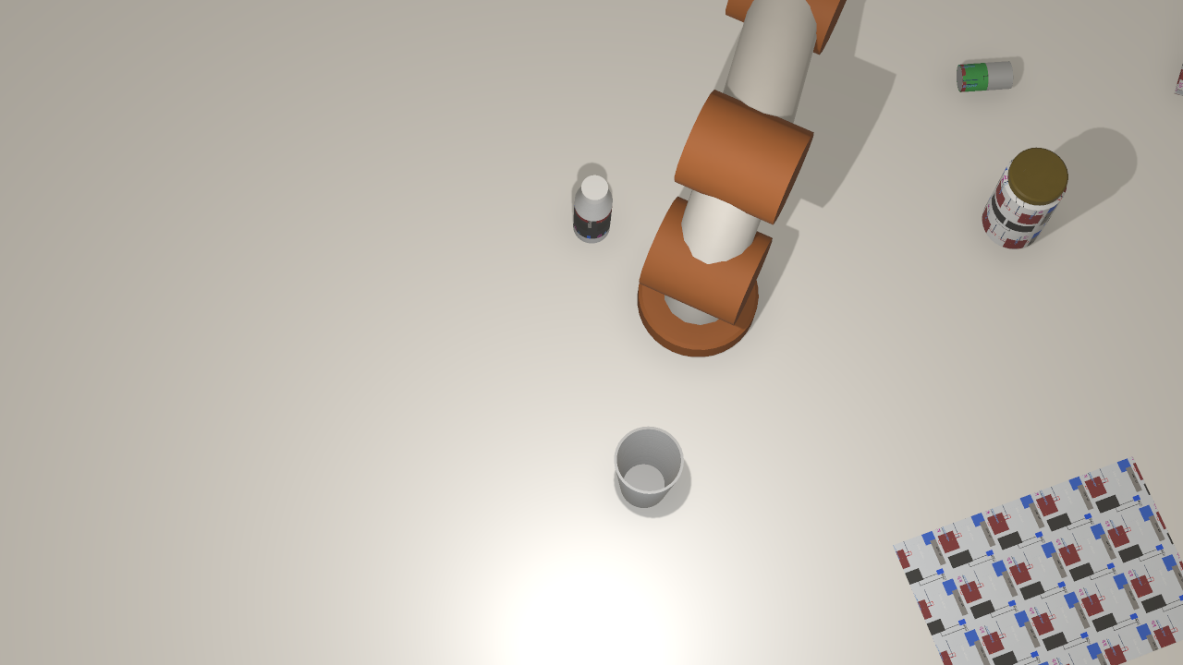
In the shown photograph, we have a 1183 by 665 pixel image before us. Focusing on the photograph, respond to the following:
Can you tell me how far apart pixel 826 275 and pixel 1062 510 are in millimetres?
378

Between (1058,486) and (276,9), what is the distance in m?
1.08

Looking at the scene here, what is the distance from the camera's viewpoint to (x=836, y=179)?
258.5 centimetres

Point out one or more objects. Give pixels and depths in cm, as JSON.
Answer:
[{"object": "bottle", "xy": [592, 210], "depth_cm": 246.2}, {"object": "cup", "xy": [647, 465], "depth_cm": 246.3}]

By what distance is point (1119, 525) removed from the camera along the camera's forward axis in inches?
96.89

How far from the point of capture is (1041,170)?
2.44 metres

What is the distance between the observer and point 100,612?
239.5cm

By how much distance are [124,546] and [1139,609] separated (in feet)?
3.69

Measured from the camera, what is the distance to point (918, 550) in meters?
2.44

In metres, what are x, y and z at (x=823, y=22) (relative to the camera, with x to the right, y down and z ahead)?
(0.252, -0.336, 2.374)

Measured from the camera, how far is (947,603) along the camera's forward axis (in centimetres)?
242.7

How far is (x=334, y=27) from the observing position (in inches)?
103.47

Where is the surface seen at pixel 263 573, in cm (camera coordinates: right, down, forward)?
(-36.1, 26.5, 241.4)

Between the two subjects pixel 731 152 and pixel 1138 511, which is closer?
pixel 731 152

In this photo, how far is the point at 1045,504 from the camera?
2.47 meters

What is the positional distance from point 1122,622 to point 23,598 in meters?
1.21

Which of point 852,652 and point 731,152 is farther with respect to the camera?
point 852,652
